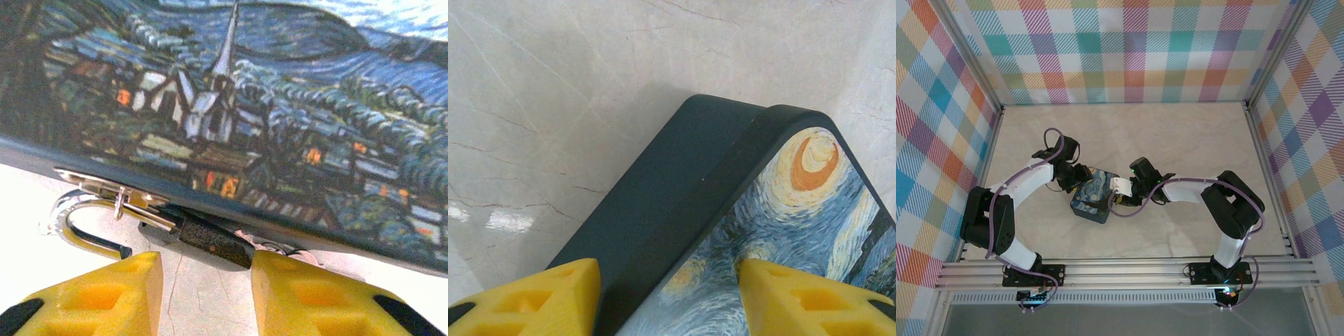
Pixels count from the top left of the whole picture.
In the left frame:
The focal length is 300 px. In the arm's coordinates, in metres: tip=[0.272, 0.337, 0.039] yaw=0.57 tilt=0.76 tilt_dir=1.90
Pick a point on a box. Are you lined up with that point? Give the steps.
Box: at (266, 101)
Going straight down, the gripper lands at: (206, 267)
Gap right in the image ≈ 0.001 m
Gap up in the image ≈ 0.033 m
Image right, in the arm's axes = (cos(yaw), sin(yaw)) = (cos(0.57), sin(0.57)) = (0.842, 0.540)
Image up, in the arm's axes = (-sin(yaw), cos(yaw)) = (-0.540, 0.842)
Move = gap right × image right + gap up × image up = 0.001 × (0.842, 0.540) + 0.033 × (-0.540, 0.842) = (-0.017, 0.028) m
Target = tip + move = (0.272, 0.337) + (-0.017, 0.028) = (0.255, 0.365) m
Distance to move = √((-0.017)² + 0.028²) = 0.033 m
Lined up (within 0.02 m)? 0.033 ≥ 0.02, so no
